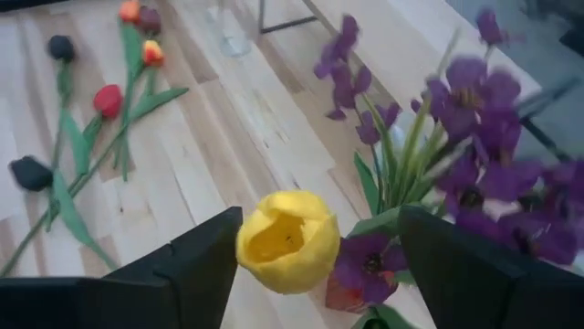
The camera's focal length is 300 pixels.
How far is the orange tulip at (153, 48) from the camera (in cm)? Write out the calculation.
Physical size ~ 4.0 cm
Endpoints: (153, 40), (153, 65)
Size in pixels = 65 - 40 = 25 px
Depth = focal length * physical size / size in pixels = 300 * 4.0 / 25 = 48.0 cm
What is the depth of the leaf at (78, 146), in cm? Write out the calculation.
Physical size ~ 8.7 cm
Endpoints: (68, 113), (86, 172)
Size in pixels = sqrt((86 - 68)**2 + (172 - 113)**2) = 62 px
Depth = focal length * physical size / size in pixels = 300 * 8.7 / 62 = 42.1 cm
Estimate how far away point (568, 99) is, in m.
1.87
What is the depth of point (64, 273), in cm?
33.8
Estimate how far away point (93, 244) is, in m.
0.36
